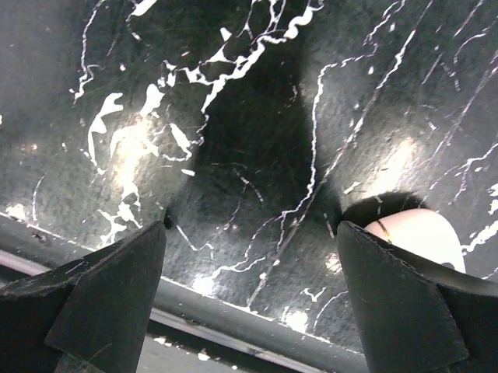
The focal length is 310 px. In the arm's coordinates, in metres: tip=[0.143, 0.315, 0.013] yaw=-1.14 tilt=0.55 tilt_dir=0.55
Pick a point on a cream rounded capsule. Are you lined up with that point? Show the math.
Cream rounded capsule: at (419, 231)
Spot straight below the gripper: (249, 225)
Offset right in the picture ≈ 0.078 m
Offset up in the picture ≈ 0.005 m
Picture right, in the arm's axes = (cos(yaw), sin(yaw)) = (cos(-1.14), sin(-1.14)) = (0.418, -0.909)
Picture up, in the arm's axes = (-sin(yaw), cos(yaw)) = (0.909, 0.418)
Move = offset right * picture right + offset up * picture up = 0.078 * (0.418, -0.909) + 0.005 * (0.909, 0.418) = (0.037, -0.069) m
Goal = tip + move = (0.143, 0.315) + (0.037, -0.069) = (0.180, 0.246) m
Distance to move = sqrt(0.037^2 + (-0.069)^2) = 0.078 m
Lined up (within 0.02 m)? 0.078 >= 0.02, so no
